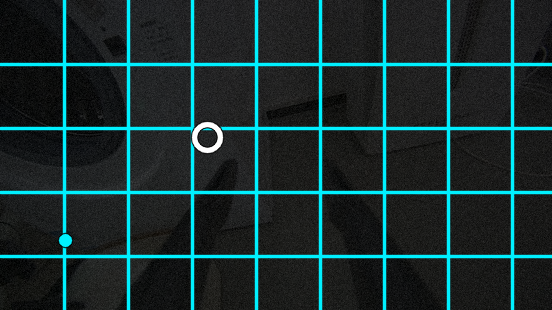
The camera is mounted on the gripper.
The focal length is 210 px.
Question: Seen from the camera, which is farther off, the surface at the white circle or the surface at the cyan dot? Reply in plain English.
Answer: Looks like the surface at the cyan dot.

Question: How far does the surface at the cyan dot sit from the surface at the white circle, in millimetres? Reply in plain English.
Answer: Roughly 598 millimetres in a straight line.

